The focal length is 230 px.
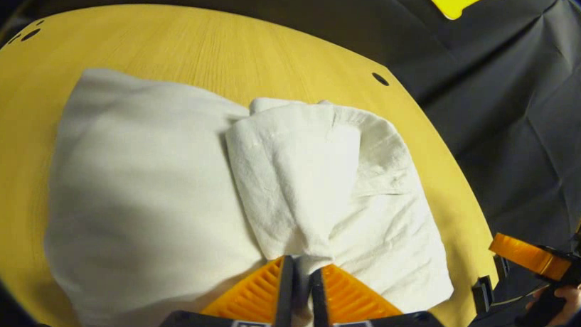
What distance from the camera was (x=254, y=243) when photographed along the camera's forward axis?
0.13m

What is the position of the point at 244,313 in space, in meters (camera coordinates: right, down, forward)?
(-0.019, 0.068, 0.071)

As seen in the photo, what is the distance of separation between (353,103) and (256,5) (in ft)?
1.03

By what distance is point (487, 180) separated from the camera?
611mm

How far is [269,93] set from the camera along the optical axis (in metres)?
0.27

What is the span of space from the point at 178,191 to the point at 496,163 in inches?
36.39

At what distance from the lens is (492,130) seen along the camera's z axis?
0.55 metres

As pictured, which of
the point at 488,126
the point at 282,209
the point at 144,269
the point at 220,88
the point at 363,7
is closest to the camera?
the point at 144,269

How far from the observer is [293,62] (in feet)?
1.13

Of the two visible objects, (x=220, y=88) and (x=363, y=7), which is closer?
(x=220, y=88)

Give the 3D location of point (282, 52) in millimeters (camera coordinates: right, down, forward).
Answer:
(-16, -218, 351)

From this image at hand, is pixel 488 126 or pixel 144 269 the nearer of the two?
pixel 144 269

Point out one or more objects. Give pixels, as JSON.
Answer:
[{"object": "yellow wooden table", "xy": [17, 138]}]

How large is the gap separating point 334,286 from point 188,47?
32.9 centimetres

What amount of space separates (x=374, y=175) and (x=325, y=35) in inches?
18.28

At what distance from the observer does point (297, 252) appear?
4.82 inches

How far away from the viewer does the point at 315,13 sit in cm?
40.4

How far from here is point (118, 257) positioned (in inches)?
3.30
